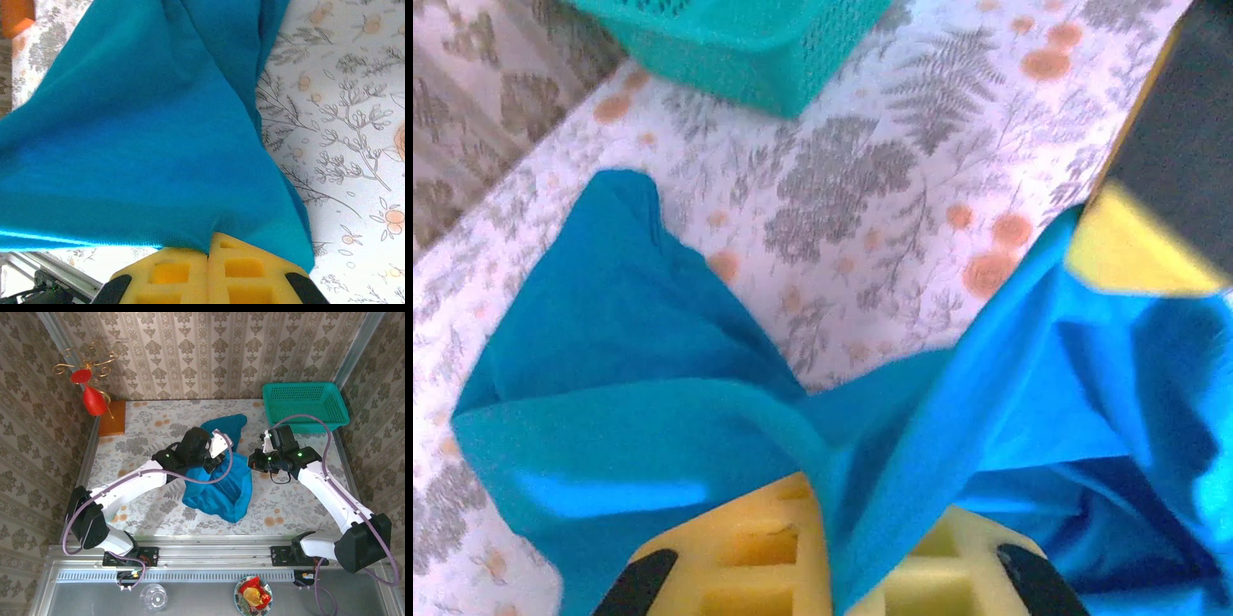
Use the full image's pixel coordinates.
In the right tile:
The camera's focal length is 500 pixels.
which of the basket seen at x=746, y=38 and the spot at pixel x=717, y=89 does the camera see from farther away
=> The spot at pixel x=717, y=89.
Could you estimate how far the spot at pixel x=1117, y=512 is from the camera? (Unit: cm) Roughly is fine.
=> 27 cm.
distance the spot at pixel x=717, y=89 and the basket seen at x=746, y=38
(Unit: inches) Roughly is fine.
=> 4 in.
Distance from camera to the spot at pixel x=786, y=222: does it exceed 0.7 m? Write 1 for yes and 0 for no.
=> 0
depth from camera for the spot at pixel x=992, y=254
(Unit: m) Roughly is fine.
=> 0.35 m.
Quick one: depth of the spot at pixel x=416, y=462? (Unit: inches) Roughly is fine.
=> 14 in.
